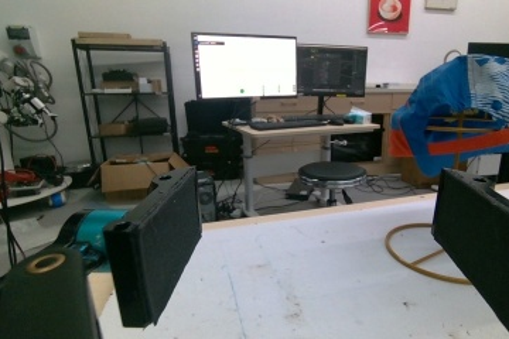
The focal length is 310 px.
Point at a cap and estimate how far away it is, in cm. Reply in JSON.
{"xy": [467, 106], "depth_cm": 32.6}
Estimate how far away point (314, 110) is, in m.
2.71
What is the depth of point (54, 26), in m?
2.57
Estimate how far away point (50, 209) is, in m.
2.29
